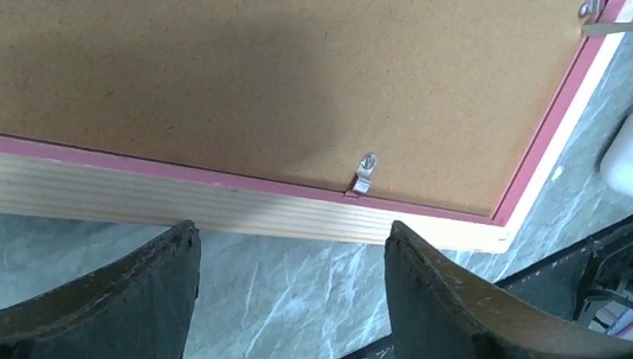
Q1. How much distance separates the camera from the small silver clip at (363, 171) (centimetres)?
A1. 19.7

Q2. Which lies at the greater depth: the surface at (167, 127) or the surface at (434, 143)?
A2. surface at (434, 143)

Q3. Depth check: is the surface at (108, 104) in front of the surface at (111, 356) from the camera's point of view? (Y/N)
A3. N.

